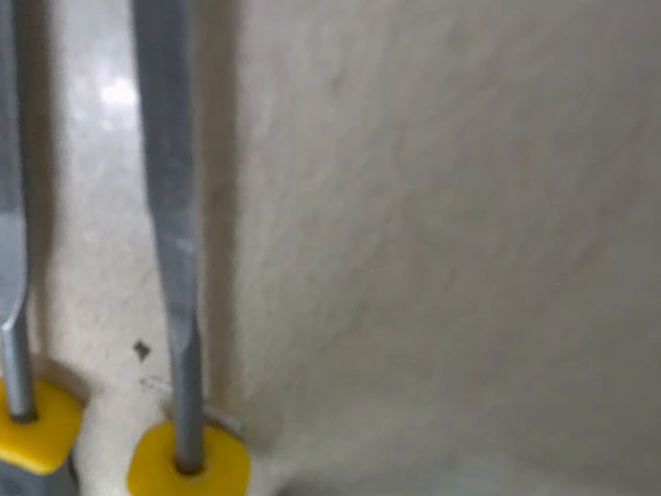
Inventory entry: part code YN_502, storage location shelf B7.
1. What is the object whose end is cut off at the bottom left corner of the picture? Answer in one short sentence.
It is a hand tool with a grey metal shaft and a yellow and dark grey handle, probably a file.
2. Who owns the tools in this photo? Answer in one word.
Unknown
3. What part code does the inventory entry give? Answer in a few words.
YN_502
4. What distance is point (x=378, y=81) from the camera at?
Around 4.6 cm
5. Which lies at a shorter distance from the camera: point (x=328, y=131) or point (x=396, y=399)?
Point (x=328, y=131)
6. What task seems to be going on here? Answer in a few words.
Unclear, perhaps handling hand tools
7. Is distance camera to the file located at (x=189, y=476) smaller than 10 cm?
Yes
